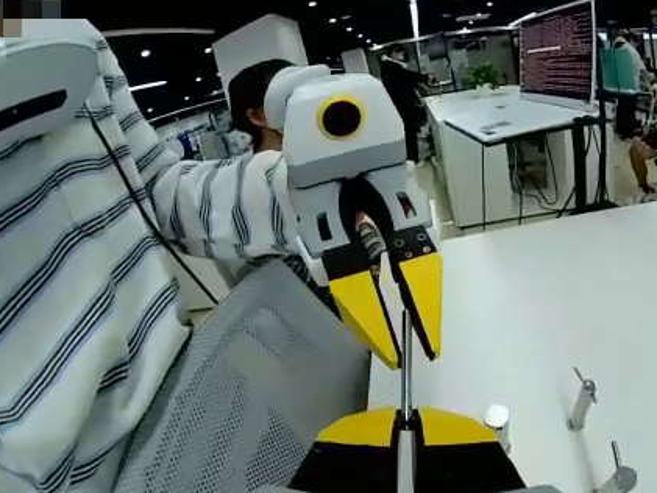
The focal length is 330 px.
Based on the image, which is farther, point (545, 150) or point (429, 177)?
point (429, 177)

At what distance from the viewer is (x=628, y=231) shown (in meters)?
0.383

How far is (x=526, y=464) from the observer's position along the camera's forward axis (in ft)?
0.634

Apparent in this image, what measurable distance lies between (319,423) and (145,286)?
20.9 cm

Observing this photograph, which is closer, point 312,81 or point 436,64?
point 312,81

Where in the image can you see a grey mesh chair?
(244, 414)

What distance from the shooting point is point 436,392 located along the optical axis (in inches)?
11.85

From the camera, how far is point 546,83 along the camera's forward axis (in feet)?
1.877

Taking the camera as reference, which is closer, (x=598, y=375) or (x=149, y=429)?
(x=149, y=429)

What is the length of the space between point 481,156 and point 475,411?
72.70 inches

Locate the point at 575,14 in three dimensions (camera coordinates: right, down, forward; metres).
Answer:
(0.447, -0.476, 0.391)

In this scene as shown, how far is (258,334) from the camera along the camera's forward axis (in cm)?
31.2

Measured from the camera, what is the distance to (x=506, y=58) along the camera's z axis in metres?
4.194

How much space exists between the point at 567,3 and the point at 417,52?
510.0cm

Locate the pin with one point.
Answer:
[406, 367]

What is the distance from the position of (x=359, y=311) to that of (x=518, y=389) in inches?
9.22

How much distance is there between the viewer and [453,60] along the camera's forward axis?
4.489 metres

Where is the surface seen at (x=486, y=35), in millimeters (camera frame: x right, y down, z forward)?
(2357, -3523, 4139)

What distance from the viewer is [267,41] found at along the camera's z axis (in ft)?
10.774
